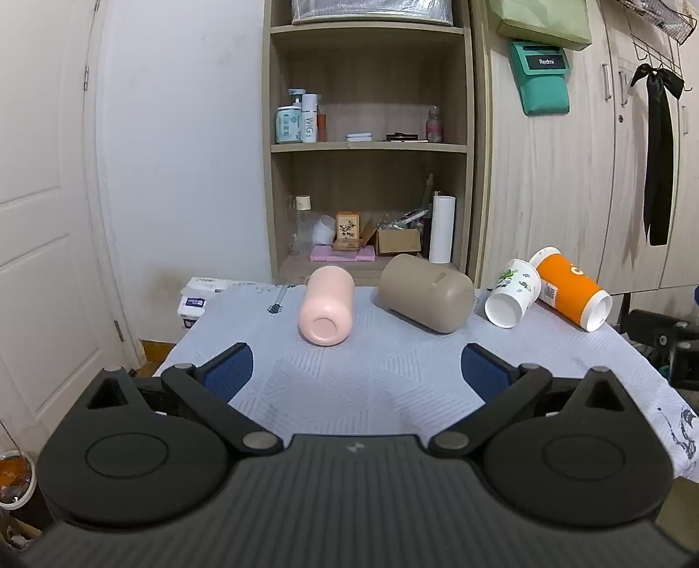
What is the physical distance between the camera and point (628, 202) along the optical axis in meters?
0.65

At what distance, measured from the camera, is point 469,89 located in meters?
0.65

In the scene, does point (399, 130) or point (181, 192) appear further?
point (181, 192)

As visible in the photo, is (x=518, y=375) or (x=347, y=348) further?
(x=347, y=348)

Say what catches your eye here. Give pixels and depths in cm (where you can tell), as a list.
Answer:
- white door (43, 218)
- white leaf-print paper cup (511, 292): 37.3 cm
- orange paper cup (572, 292): 38.0 cm
- teal pouch (544, 78): 53.3 cm
- pink cup (326, 306): 34.3 cm
- taupe cup (425, 292): 36.6 cm

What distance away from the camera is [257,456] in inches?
2.20

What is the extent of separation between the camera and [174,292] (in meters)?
1.25

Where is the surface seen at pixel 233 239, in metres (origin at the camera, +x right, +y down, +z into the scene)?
(-0.447, -0.110, 1.159)

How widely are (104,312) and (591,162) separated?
180.5cm

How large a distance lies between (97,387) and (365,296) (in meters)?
0.42

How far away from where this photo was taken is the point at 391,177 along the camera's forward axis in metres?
0.99

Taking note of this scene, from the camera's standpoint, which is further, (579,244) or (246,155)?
(246,155)

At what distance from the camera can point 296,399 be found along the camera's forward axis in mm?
277

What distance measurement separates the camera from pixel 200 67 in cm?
92.4

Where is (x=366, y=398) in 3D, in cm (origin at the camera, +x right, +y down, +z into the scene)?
(1.2, 11.8, 28.1)

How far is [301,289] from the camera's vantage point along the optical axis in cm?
50.2

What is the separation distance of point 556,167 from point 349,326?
64.1 cm

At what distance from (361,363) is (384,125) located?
32.37 inches
